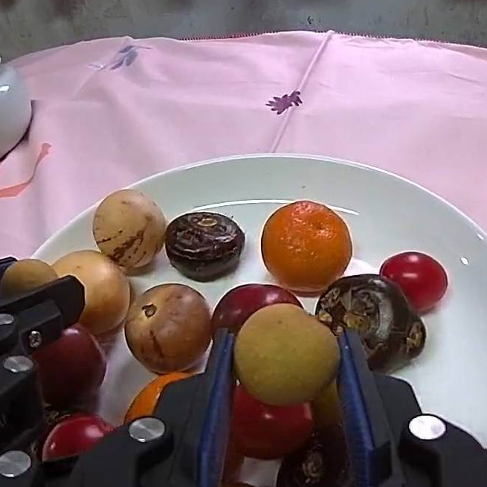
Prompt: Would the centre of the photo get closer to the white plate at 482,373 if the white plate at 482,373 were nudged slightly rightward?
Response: no

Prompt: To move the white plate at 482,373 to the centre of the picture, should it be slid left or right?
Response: left

